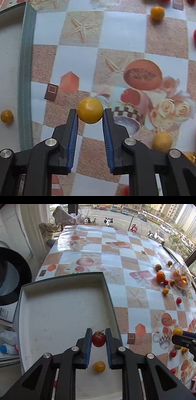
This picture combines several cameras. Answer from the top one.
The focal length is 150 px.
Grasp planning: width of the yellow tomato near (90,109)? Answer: about 2.0 centimetres
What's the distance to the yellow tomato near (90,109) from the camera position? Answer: about 10.9 centimetres
